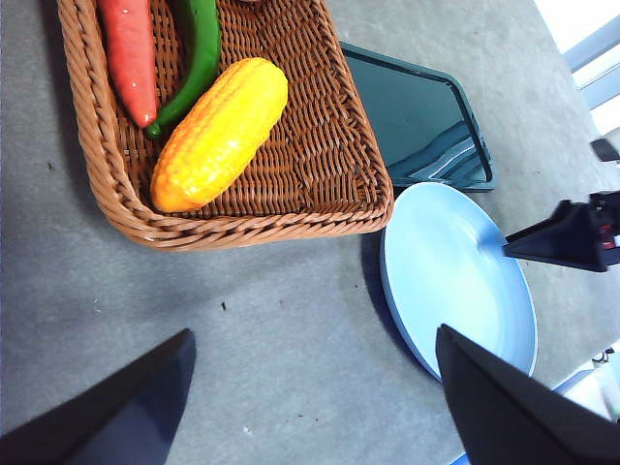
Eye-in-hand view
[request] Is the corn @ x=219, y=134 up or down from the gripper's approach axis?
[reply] The gripper should go up.
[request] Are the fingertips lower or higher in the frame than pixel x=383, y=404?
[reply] In the frame, the fingertips appear higher than pixel x=383, y=404.
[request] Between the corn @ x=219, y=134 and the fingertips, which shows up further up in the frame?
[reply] The corn @ x=219, y=134 is further up in the frame.
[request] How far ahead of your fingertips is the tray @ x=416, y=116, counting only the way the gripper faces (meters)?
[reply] It's 0.414 m.
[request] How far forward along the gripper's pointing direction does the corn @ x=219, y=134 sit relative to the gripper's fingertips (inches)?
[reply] 6.1 in ahead.
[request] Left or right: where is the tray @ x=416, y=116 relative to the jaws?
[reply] Right, I think.
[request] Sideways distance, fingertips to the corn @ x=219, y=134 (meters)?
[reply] Something like 0.058 m to the left.
